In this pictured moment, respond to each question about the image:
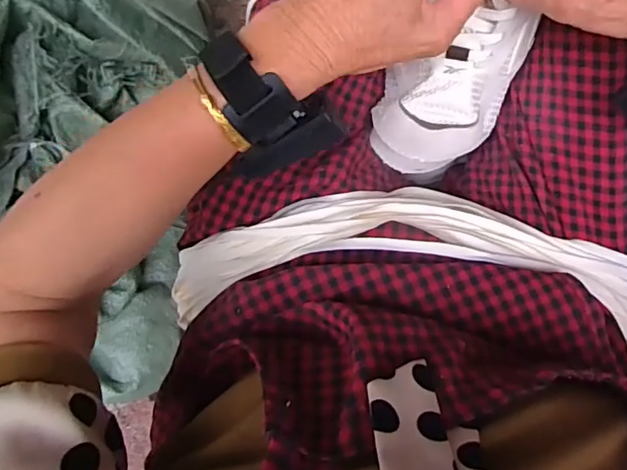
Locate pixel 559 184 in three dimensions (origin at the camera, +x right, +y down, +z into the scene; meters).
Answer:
(0.176, -0.036, 0.358)

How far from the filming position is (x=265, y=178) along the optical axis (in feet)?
1.288

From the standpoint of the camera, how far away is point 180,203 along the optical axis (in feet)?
0.998

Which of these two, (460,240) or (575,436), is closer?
(575,436)

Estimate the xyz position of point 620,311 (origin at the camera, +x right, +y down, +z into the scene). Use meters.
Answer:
(0.218, 0.054, 0.354)

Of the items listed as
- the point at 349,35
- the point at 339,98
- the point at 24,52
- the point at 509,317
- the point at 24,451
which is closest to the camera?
the point at 24,451

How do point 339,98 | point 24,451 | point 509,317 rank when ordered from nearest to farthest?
point 24,451 < point 509,317 < point 339,98

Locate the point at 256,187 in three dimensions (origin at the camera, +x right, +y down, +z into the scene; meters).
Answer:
(-0.042, -0.035, 0.390)

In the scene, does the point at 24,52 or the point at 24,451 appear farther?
the point at 24,52

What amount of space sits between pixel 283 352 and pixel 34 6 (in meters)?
0.499

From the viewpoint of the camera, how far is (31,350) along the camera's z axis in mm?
255

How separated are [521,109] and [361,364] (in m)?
0.240

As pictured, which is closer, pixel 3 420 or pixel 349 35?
pixel 3 420

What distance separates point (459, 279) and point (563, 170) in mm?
119

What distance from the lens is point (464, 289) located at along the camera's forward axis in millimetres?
317

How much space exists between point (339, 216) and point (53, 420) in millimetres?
214

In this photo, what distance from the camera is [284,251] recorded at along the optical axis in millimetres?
376

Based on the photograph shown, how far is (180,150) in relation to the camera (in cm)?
28.9

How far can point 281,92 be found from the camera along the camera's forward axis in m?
0.279

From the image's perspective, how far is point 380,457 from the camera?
21.1 cm

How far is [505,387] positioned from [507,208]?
0.175m

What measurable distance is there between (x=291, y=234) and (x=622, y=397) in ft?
0.752

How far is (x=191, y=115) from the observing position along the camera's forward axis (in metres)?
0.286
